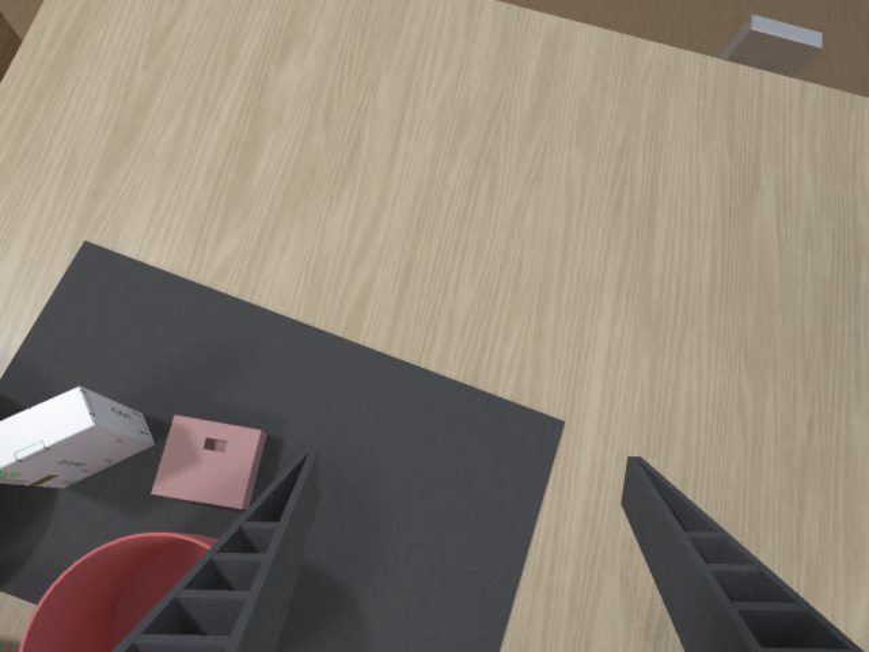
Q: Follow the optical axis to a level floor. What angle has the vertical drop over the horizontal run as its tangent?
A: approx. 72 deg
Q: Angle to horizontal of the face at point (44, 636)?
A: approx. 87 deg
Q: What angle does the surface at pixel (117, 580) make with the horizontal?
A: approx. 86 deg
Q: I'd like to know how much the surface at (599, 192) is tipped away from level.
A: approx. 0 deg
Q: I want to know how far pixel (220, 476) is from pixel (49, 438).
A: approx. 5 in
